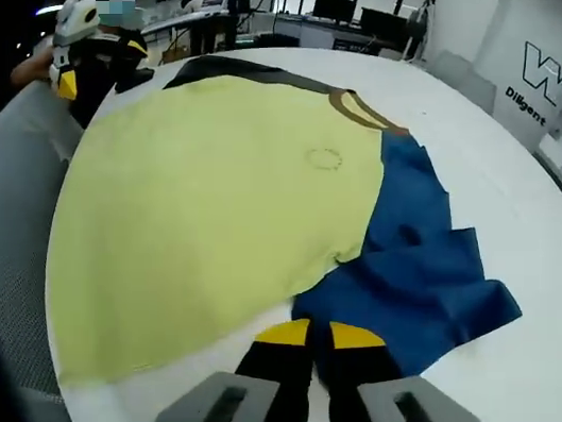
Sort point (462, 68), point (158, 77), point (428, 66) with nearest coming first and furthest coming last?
point (158, 77) < point (462, 68) < point (428, 66)

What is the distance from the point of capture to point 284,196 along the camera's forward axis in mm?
174

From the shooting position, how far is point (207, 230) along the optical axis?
15.2cm

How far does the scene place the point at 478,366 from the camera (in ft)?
0.277

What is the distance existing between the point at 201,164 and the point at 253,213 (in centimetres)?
7.7

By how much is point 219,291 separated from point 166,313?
0.124 feet

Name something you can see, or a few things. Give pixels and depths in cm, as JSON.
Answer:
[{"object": "blue sleeve", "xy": [419, 272], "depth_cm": 12.3}]

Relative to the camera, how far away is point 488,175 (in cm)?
23.5

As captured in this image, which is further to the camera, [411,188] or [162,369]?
[411,188]

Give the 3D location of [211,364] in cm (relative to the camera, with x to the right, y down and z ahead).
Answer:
(-4.2, 8.3, 9.9)

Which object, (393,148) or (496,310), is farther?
(393,148)

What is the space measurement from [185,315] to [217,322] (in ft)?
0.067

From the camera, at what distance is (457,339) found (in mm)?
99

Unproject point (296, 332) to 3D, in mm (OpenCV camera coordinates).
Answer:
(6, 54, 90)

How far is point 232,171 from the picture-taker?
0.189m

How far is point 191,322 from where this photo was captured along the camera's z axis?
0.366ft

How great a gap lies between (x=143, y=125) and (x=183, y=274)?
223mm

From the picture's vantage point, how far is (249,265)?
137 mm
